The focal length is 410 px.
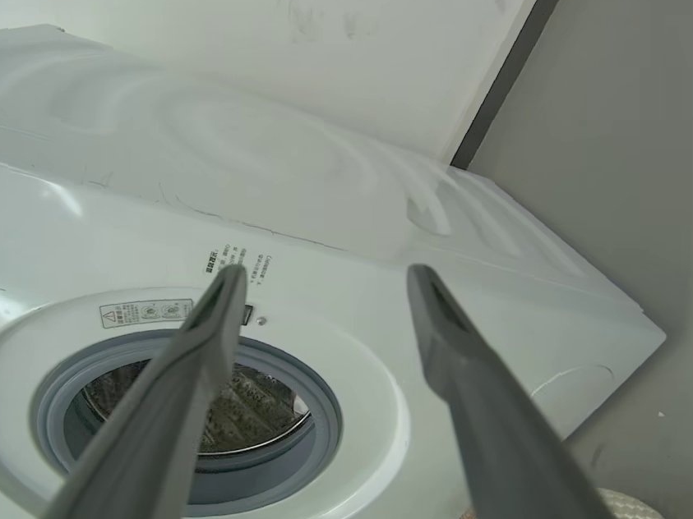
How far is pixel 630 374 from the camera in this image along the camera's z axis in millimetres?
516

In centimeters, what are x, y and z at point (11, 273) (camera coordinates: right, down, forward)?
(-26.5, 1.1, 30.0)

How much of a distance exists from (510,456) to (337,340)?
35.0 cm

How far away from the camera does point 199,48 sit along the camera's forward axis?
77.5 cm

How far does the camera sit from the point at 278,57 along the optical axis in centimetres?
80.4

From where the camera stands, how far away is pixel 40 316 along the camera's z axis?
1.110 feet

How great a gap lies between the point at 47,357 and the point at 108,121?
0.778 feet

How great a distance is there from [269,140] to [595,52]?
1.914 ft

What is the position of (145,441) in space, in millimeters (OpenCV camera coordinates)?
(-33, 30, 64)

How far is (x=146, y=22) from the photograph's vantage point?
738 mm

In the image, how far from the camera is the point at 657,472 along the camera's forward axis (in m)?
0.459

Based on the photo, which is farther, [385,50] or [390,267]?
[385,50]

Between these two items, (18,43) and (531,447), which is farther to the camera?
(18,43)

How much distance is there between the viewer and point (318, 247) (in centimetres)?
33.2

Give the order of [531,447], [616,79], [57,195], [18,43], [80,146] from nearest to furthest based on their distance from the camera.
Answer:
[531,447] → [57,195] → [80,146] → [18,43] → [616,79]

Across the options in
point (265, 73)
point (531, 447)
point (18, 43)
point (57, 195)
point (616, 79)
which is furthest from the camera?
point (265, 73)

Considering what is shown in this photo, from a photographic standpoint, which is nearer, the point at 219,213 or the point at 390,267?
the point at 219,213

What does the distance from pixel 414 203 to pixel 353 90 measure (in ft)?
1.424

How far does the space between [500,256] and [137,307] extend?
0.391 metres

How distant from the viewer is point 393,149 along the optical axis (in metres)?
0.804

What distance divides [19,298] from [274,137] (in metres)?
0.357

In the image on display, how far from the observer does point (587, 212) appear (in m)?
0.642

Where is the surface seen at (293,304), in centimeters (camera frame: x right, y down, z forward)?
(-4.7, 3.9, 35.5)
